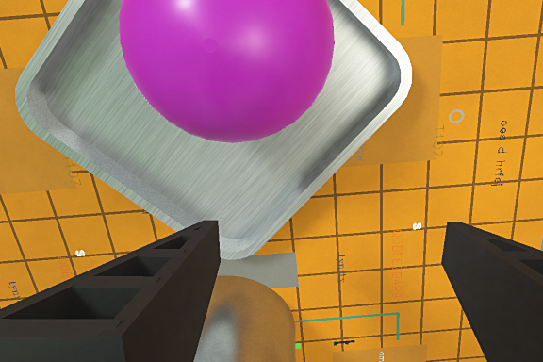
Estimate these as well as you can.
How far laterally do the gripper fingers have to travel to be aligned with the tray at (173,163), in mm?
69 mm left
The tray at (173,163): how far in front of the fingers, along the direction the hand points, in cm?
~6.5 cm
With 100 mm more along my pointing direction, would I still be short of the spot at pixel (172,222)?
no
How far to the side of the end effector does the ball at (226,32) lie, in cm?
2.7 cm left
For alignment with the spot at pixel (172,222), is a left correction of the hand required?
yes
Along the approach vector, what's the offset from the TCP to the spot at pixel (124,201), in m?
~0.068 m
